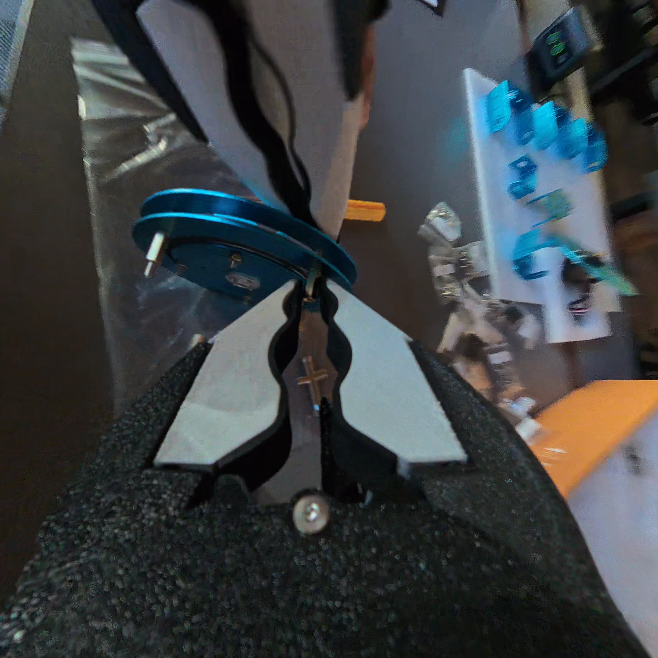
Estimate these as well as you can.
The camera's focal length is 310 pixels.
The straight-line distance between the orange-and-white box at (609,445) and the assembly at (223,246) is 34 cm.
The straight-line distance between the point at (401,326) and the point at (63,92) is 31 cm.
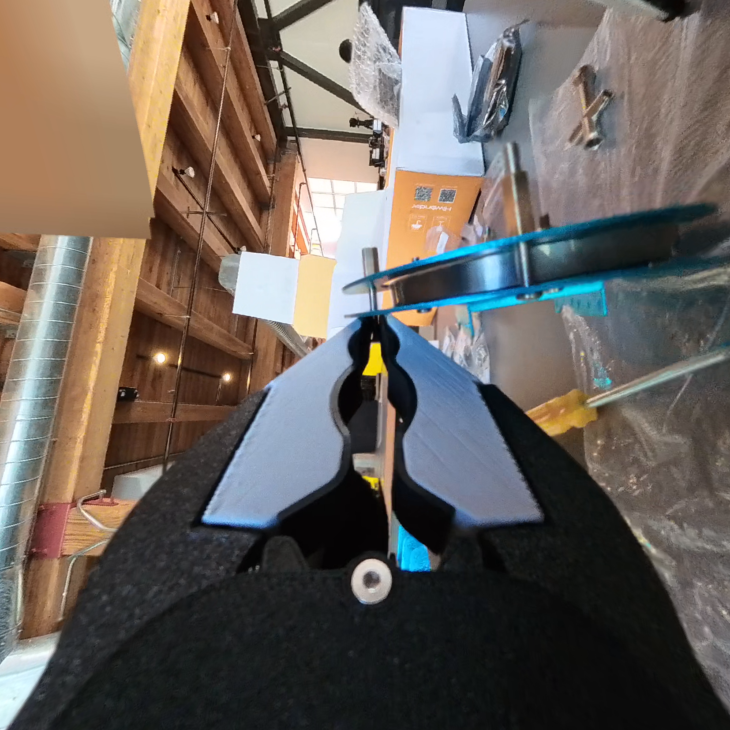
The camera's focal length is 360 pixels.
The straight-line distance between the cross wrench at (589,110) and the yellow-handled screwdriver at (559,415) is 15 cm.
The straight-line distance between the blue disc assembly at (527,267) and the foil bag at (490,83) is 28 cm.
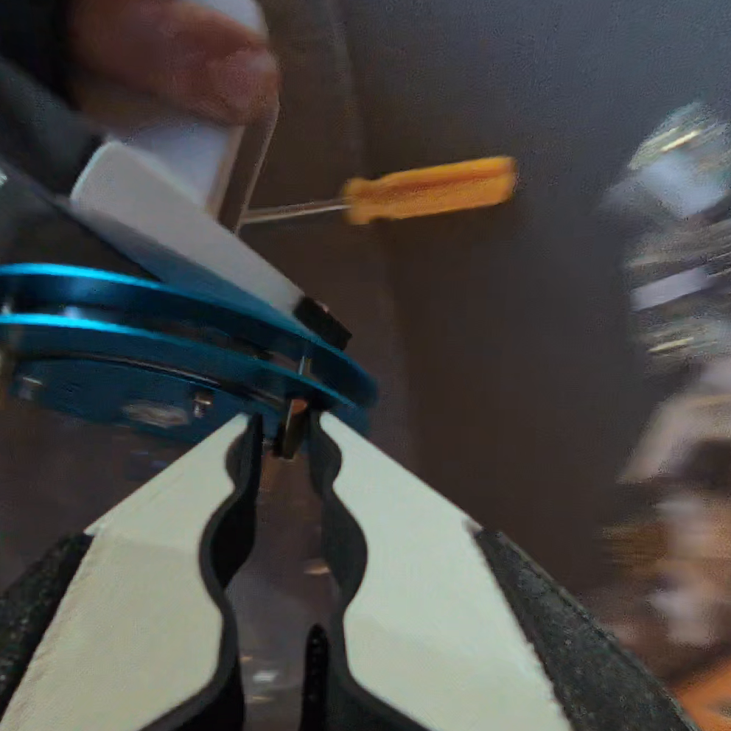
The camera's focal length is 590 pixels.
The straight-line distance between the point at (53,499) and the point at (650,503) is 26 cm.
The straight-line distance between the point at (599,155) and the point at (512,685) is 27 cm.
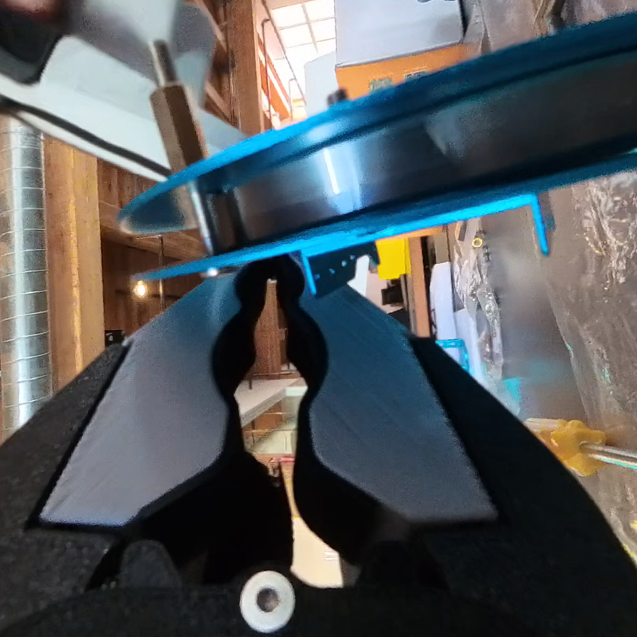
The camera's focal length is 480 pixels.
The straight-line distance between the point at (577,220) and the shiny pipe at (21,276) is 300 cm.
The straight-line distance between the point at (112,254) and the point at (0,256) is 191 cm.
